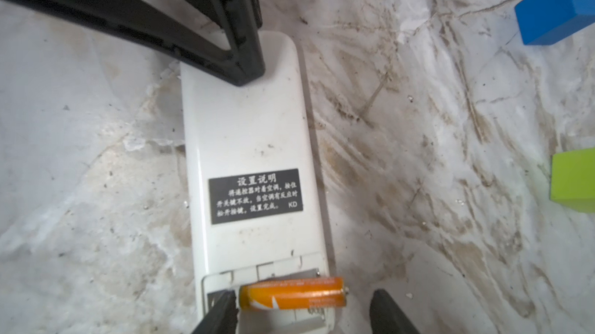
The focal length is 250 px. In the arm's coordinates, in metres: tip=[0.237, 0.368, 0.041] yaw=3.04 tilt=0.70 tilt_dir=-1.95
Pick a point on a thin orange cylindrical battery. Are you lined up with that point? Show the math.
Thin orange cylindrical battery: pixel (314, 292)
Spot straight below the gripper: (301, 304)
Offset right in the image ≈ 0.005 m
Offset up in the image ≈ 0.004 m
Image right, in the arm's axes = (cos(yaw), sin(yaw)) = (cos(3.04), sin(3.04)) = (-0.995, 0.101)
Image up, in the arm's axes = (-sin(yaw), cos(yaw)) = (-0.101, -0.995)
Move = offset right × image right + offset up × image up = 0.005 × (-0.995, 0.101) + 0.004 × (-0.101, -0.995) = (-0.005, -0.003) m
New position = tip + move = (0.237, 0.368) + (-0.005, -0.003) = (0.232, 0.365) m
Length of the move = √((-0.005)² + (-0.003)²) = 0.006 m
Lined up (within 0.02 m)? 0.006 < 0.02, so yes
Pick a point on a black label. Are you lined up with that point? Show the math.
Black label: pixel (248, 196)
Spot straight below the gripper: (301, 304)
Offset right in the image ≈ -0.021 m
Offset up in the image ≈ 0.038 m
Image right, in the arm's axes = (cos(yaw), sin(yaw)) = (cos(3.04), sin(3.04)) = (-0.995, 0.101)
Image up, in the arm's axes = (-sin(yaw), cos(yaw)) = (-0.101, -0.995)
Move = offset right × image right + offset up × image up = -0.021 × (-0.995, 0.101) + 0.038 × (-0.101, -0.995) = (0.017, -0.040) m
New position = tip + move = (0.237, 0.368) + (0.017, -0.040) = (0.254, 0.328) m
Length of the move = √(0.017² + (-0.040)²) = 0.043 m
Lined up (within 0.02 m)? 0.043 ≥ 0.02, so no
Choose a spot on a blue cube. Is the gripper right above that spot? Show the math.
Blue cube: pixel (564, 6)
Spot straight below the gripper: (301, 304)
Offset right in the image ≈ 0.168 m
Offset up in the image ≈ 0.151 m
Image right, in the arm's axes = (cos(yaw), sin(yaw)) = (cos(3.04), sin(3.04)) = (-0.995, 0.101)
Image up, in the arm's axes = (-sin(yaw), cos(yaw)) = (-0.101, -0.995)
Move = offset right × image right + offset up × image up = 0.168 × (-0.995, 0.101) + 0.151 × (-0.101, -0.995) = (-0.182, -0.133) m
New position = tip + move = (0.237, 0.368) + (-0.182, -0.133) = (0.055, 0.235) m
Length of the move = √((-0.182)² + (-0.133)²) = 0.225 m
Lined up (within 0.02 m)? 0.225 ≥ 0.02, so no
